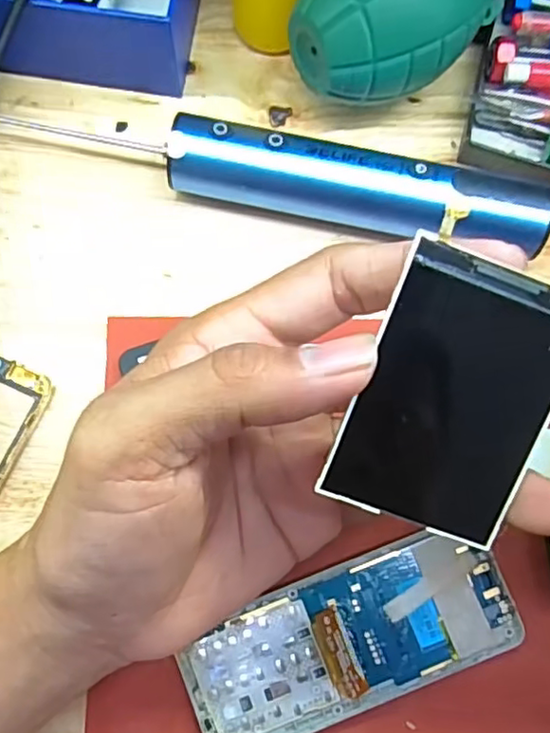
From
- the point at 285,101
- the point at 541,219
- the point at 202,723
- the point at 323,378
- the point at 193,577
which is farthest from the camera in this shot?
the point at 285,101

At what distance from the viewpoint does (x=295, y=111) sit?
291 mm

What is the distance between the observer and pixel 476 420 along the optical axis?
0.148 m

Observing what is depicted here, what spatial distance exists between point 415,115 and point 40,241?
6.83 inches

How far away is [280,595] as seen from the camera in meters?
0.222

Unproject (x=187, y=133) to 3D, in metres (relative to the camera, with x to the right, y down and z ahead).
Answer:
(-0.034, -0.089, 0.252)

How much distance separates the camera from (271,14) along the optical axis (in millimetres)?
277

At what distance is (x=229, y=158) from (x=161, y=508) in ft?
0.516

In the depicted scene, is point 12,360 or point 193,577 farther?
point 12,360

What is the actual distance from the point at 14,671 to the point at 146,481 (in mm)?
73

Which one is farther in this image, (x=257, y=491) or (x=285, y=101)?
(x=285, y=101)

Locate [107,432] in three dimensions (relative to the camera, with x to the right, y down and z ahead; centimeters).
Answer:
(-3.7, 1.5, 13.5)

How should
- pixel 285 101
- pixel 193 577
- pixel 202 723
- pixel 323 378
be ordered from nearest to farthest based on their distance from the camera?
pixel 323 378
pixel 193 577
pixel 202 723
pixel 285 101

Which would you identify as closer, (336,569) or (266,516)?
(266,516)

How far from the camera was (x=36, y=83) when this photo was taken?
0.289 m

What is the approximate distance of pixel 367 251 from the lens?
15.9cm

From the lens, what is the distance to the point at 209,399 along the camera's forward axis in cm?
13.6

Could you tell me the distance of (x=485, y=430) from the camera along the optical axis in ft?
0.487

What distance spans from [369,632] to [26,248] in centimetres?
20.9

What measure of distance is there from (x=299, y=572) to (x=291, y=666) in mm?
34

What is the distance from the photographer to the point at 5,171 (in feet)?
0.912

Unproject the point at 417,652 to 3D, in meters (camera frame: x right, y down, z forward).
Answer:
(0.052, 0.105, 0.218)

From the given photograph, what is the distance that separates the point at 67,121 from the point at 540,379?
0.234 meters
